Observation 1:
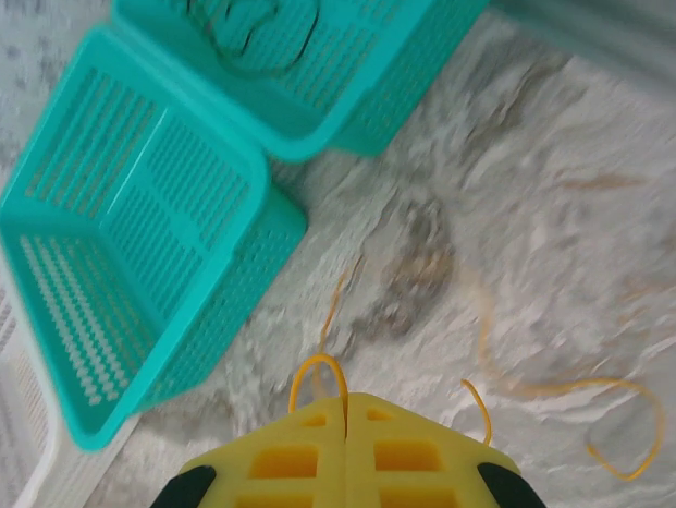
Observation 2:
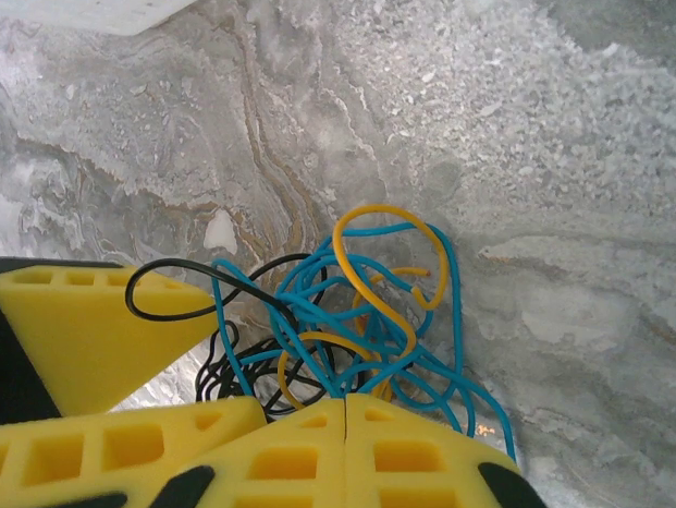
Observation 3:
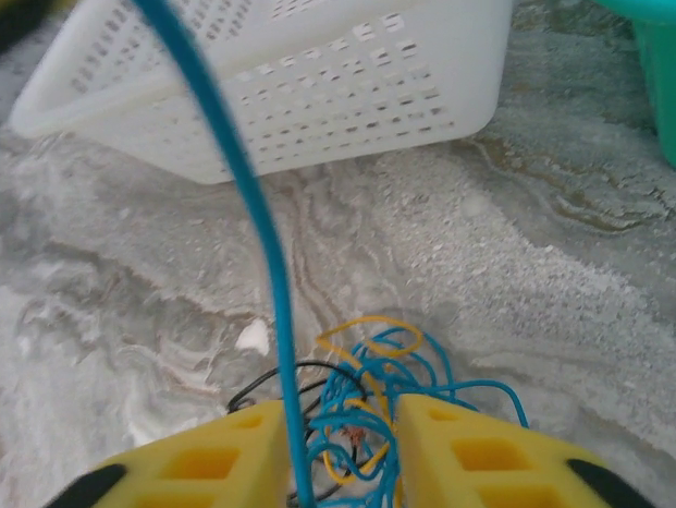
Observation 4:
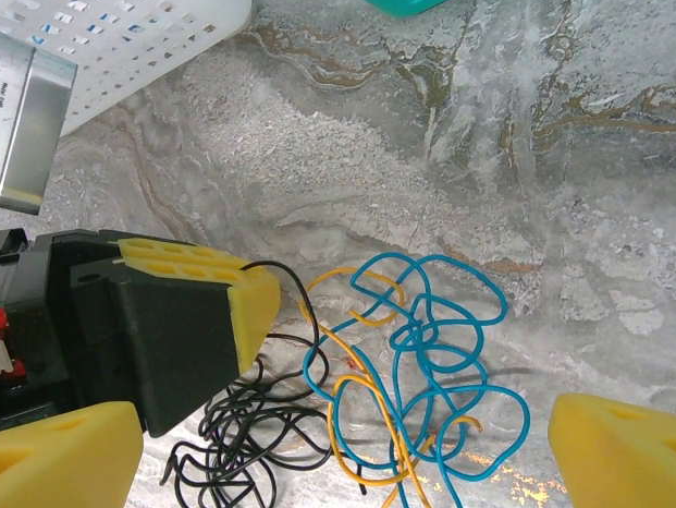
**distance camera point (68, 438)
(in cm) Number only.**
7.4

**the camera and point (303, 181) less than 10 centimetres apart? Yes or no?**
no

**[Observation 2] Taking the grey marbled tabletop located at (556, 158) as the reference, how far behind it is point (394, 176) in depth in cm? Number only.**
2.6

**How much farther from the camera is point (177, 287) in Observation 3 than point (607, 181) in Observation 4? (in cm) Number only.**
11.3

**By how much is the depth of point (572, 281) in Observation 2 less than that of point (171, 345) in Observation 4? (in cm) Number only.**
3.4

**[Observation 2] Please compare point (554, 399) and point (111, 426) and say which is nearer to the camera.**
point (111, 426)

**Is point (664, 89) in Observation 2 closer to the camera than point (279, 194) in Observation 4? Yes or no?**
yes

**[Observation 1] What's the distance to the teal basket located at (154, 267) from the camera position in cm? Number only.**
47.2

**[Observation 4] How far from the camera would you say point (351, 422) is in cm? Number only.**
18.0

